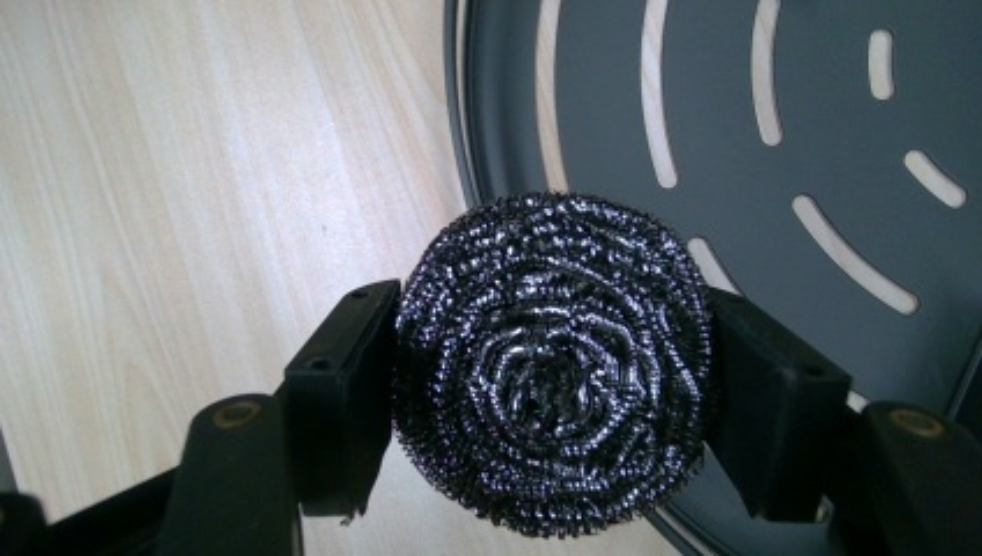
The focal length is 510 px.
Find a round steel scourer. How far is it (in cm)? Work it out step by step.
Location: (554, 381)
Edge pixels: (397, 366), (709, 366)
Size in pixels = 709 - 397 = 312 px
Physical size ≈ 4.5 cm
Depth = focal length × physical size / size in pixels = 510 × 4.5 / 312 = 7.4 cm
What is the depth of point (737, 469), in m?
0.07
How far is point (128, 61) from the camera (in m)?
0.22
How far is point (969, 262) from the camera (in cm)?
17.4
